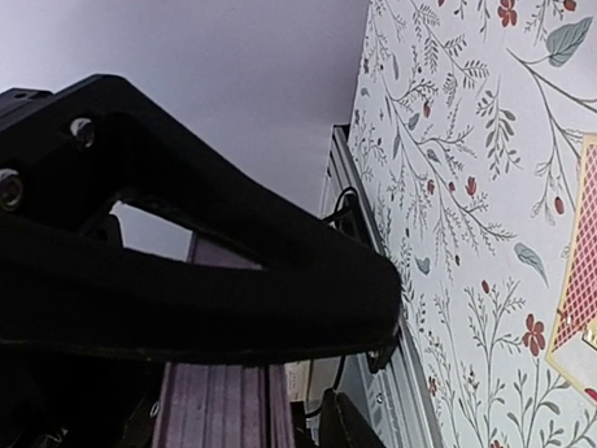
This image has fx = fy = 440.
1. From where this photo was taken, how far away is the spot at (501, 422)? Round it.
21 centimeters
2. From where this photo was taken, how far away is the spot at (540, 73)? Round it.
18 centimeters
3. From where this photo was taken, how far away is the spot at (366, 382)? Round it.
45 centimeters
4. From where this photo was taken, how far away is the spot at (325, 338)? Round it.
7 centimeters
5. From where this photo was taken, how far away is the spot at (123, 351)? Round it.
6 centimeters
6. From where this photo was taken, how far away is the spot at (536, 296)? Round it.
19 centimeters
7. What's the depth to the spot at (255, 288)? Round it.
7 centimeters
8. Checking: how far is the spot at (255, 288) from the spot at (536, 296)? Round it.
18 centimeters
